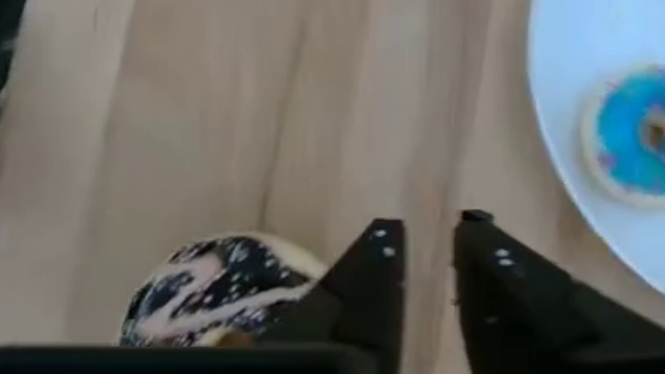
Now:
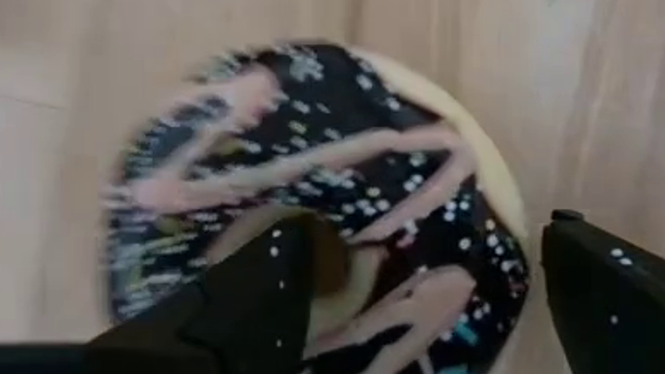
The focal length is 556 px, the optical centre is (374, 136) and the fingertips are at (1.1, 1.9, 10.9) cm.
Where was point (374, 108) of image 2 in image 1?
[274, 276]
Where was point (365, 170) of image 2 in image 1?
[270, 309]
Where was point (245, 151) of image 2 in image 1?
[203, 301]
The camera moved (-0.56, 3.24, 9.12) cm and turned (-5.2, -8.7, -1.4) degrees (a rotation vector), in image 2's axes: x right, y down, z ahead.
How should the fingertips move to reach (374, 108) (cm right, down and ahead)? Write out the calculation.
Match in image 1: (274, 276)
Lens distortion: small
Corrected for the turn = (274, 276) rotated by (5.2, 8.7, 1.4) degrees = (358, 220)
Shift in y = 220 - 108 = 112 px
Pixels from centre = 220 - 136 = 84 px
Depth = (focal length × move down - pixels from centre × move ahead) / shift = (556 × 3.24 - 84 × 9.12) / 112 = (1801.44 - 766.08) / 112 = 1035.36 / 112 = 9.2 cm
Right of the camera = (x - centre x) × depth / focal length = (374 - 374) × 9.2 / 556 = 0.0 cm
Down from the camera = (y - centre y) × depth / focal length = (108 - 136) × 9.2 / 556 = -0.5 cm
Offset = (right, down, depth) - fingertips = (0.0, -0.5, 9.2) - (1.1, 1.9, 10.9) = (-1.1, -2.4, -1.7) cm
Between the fingers? no
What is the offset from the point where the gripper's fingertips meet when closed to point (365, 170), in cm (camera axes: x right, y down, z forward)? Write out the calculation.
Match in image 1: (270, 309)
Lens distortion: small
Corrected for the turn = (270, 309) rotated by (5.2, 8.7, 1.4) degrees = (354, 251)
Shift in y = 251 - 170 = 81 px
Pixels from centre = 251 - 136 = 115 px
Depth = (focal length × move down - pixels from centre × move ahead) / shift = (556 × 3.24 - 115 × 9.12) / 81 = (1801.44 - 1048.8) / 81 = 752.64 / 81 = 9.3 cm
Right of the camera = (x - centre x) × depth / focal length = (365 - 374) × 9.3 / 556 = -0.2 cm
Down from the camera = (y - centre y) × depth / focal length = (170 - 136) × 9.3 / 556 = 0.6 cm
Offset = (right, down, depth) - fingertips = (-0.2, 0.6, 9.3) - (1.1, 1.9, 10.9) = (-1.3, -1.3, -1.6) cm
Between the fingers? maybe
